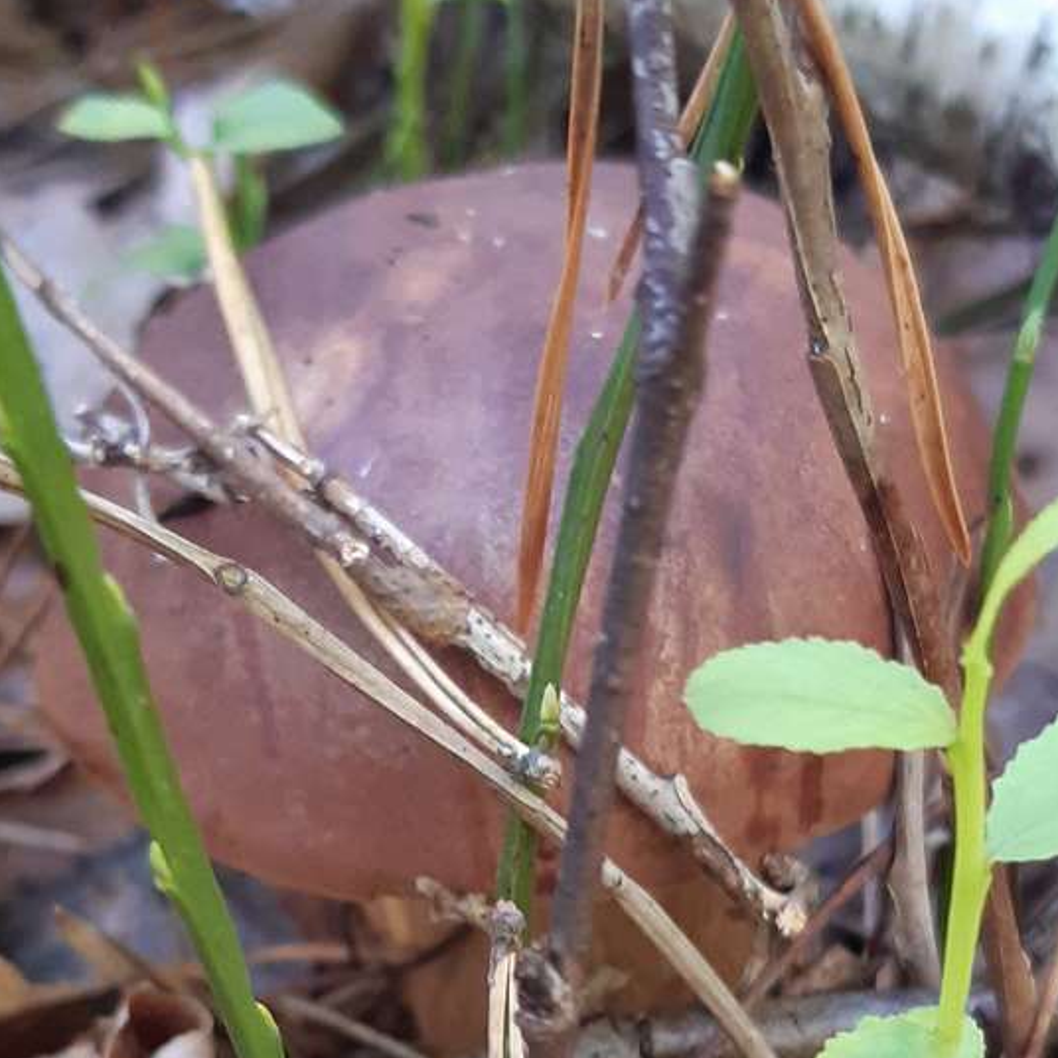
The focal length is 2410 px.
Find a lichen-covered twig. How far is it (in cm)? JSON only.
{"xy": [395, 581], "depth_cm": 20.9}
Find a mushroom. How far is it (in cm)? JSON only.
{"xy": [453, 478], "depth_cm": 22.0}
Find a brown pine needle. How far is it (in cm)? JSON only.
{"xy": [575, 220], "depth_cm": 18.5}
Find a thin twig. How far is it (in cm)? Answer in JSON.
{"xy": [608, 705], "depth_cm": 14.4}
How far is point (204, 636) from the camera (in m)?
0.226
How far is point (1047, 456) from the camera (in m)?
0.339
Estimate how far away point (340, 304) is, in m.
0.240
